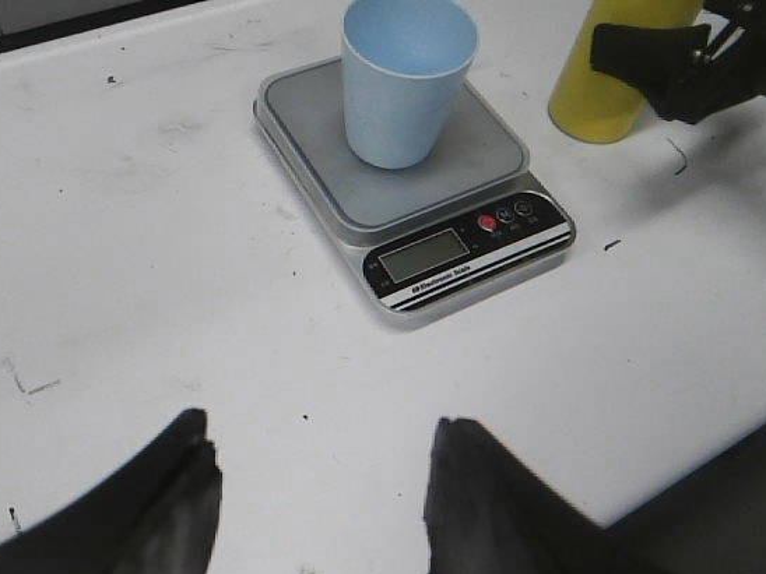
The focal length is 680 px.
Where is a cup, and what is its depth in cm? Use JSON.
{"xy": [410, 49], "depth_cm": 40.9}
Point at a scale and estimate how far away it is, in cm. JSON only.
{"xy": [438, 233], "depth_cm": 42.7}
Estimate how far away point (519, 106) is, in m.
0.529
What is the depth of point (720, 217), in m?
0.483
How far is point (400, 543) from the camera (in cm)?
34.4
